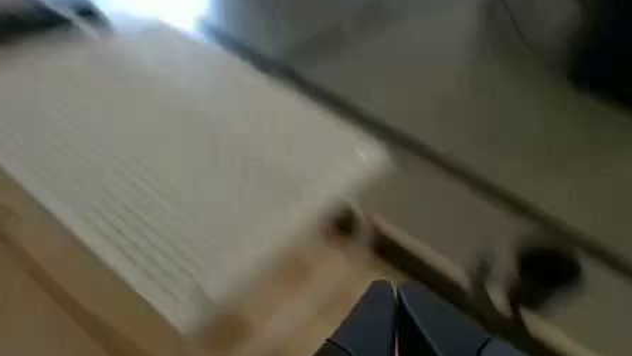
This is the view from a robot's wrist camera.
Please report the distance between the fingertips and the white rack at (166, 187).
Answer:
approximately 26cm
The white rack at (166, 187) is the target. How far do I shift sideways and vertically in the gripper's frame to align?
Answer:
left: 15cm / down: 3cm
